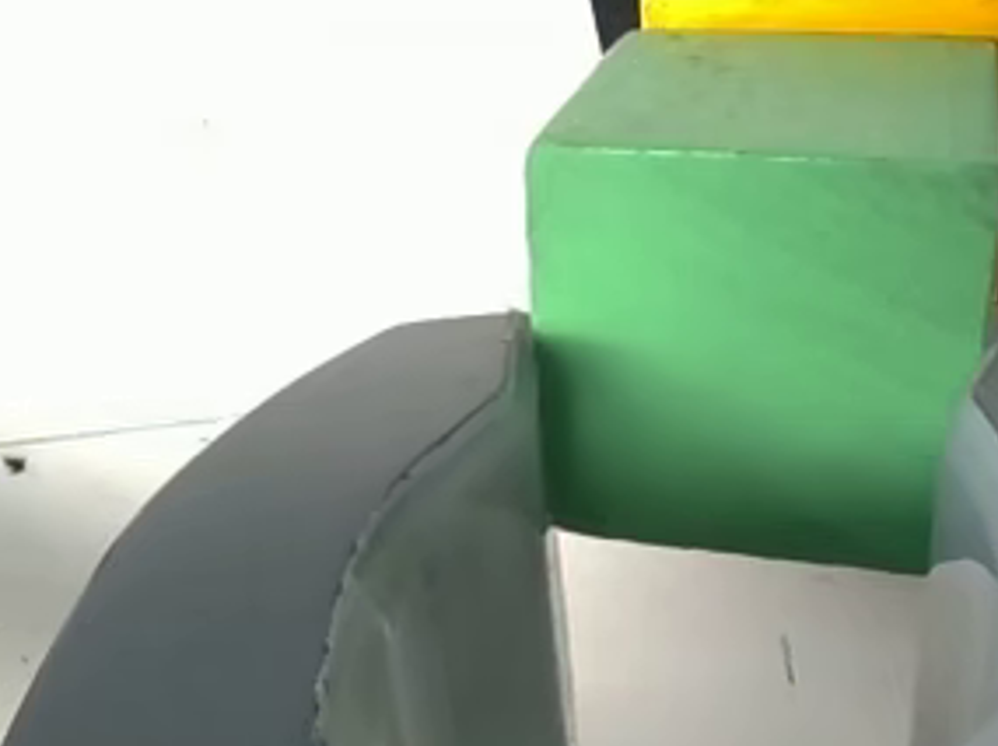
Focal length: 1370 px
Input: Any idea how wide the green cube near (768, 211) is? Tell me briefly.
Output: To fit around the green cube near (768, 211), the fingers should spread 3.6 cm.
Input: What's the distance from my viewpoint to the green cube near (768, 211)? Tell me briefly.
Output: The green cube near (768, 211) is at a depth of 10.5 cm.
